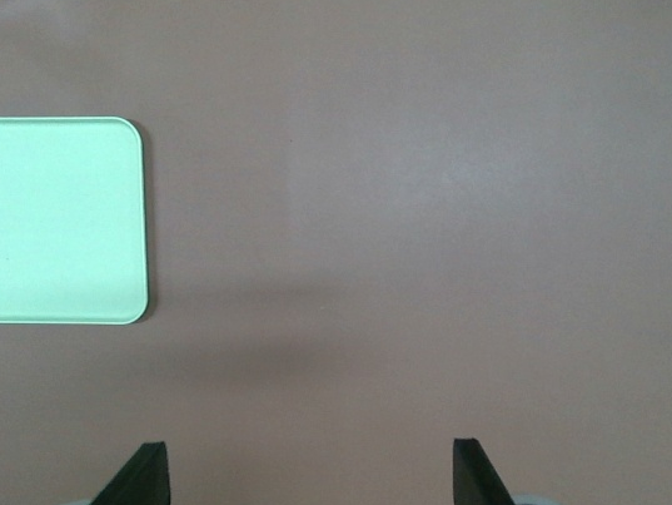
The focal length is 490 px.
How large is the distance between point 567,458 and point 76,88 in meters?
0.805

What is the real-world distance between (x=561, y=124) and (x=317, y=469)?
550 mm

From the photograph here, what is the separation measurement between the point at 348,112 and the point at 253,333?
311 millimetres

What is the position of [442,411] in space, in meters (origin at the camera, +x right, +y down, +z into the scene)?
(0.142, 0.212, 0.635)

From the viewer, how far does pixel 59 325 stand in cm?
65.4

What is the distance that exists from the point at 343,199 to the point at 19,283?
17.60 inches

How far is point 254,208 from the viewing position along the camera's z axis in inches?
24.74

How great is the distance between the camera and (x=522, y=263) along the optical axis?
0.615 metres

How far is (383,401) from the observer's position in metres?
0.638

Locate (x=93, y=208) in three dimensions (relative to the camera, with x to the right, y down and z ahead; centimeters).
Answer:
(-31.6, -5.7, 63.6)

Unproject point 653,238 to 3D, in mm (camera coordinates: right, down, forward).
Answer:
(403, -18, 604)

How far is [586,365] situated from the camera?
620 millimetres

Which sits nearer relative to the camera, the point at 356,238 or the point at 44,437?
the point at 356,238

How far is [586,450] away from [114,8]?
0.838 metres

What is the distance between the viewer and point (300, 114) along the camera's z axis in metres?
0.617

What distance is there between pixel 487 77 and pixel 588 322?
338mm

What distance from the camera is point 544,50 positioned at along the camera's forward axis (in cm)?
59.6

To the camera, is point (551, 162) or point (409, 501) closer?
point (551, 162)

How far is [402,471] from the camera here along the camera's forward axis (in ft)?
2.113

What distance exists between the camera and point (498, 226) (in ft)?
2.013
